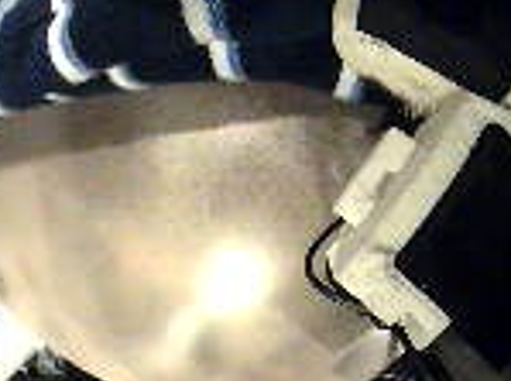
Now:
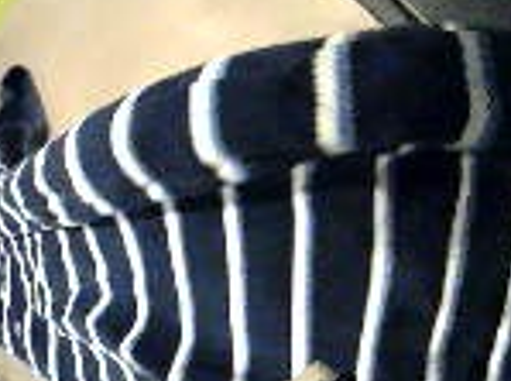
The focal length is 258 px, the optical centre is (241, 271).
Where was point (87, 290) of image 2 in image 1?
moved
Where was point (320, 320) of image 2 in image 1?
moved
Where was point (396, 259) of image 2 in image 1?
moved
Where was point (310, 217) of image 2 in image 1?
moved
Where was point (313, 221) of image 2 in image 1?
moved
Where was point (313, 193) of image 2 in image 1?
moved
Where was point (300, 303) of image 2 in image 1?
moved
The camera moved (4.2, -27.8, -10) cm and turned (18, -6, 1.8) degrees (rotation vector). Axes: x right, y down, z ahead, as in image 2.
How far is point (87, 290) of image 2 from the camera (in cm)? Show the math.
In image 1: it moved, so can't triangulate
Depth by eye ≈ 14.5 cm
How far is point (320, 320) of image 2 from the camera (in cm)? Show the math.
In image 1: it moved, so can't triangulate
Depth by eye ≈ 9.4 cm
